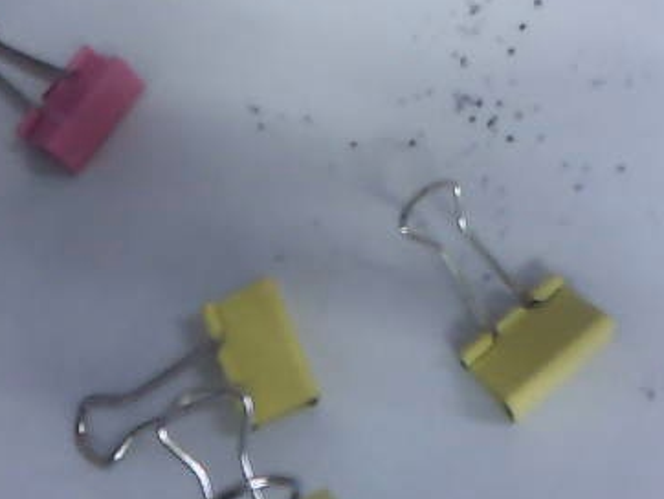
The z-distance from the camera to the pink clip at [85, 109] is 18 cm.
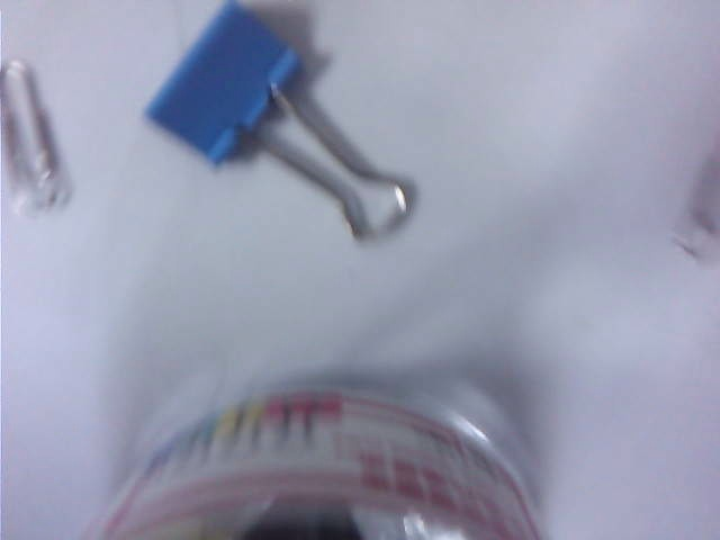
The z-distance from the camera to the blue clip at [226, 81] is 9 cm.
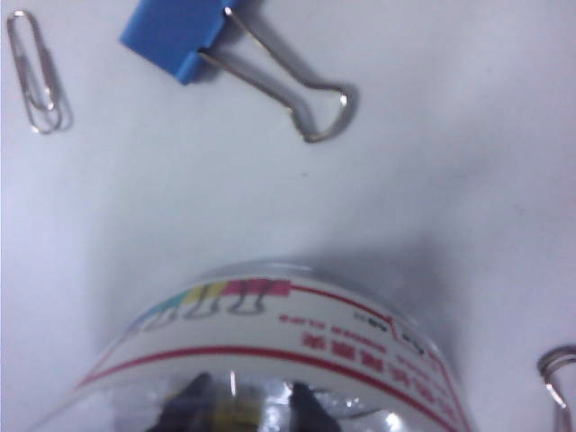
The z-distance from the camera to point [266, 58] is 9 cm.
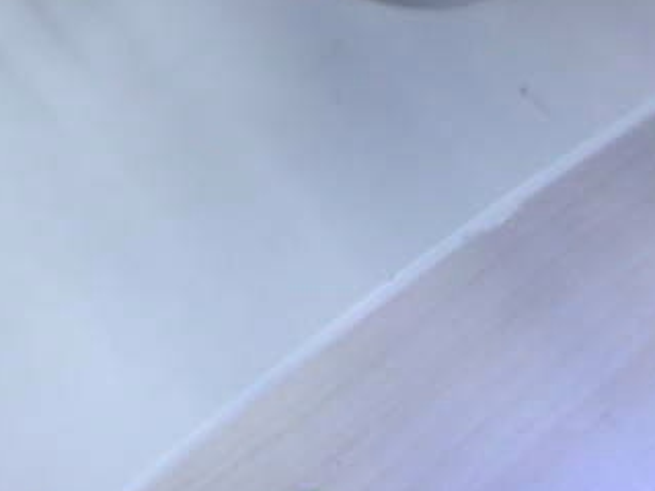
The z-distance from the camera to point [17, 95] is 25 cm.
